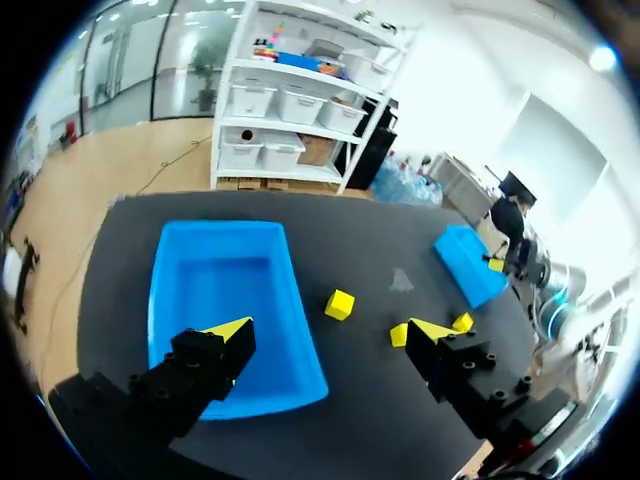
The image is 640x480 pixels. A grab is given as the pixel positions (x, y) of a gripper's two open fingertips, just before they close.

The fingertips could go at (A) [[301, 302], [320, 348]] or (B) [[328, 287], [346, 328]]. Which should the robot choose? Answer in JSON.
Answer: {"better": "B", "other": "misses"}

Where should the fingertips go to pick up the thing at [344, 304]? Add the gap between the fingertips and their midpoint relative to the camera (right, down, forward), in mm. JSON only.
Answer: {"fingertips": [[321, 300], [352, 314]], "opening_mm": 52, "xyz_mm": [11, 95, 306]}

